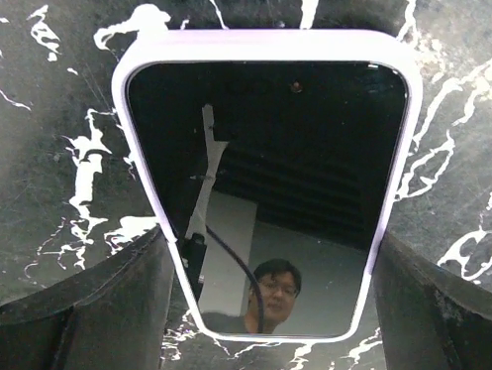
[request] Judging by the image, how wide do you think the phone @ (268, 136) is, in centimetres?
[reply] 7.6 centimetres
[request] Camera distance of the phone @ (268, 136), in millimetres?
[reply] 105 millimetres
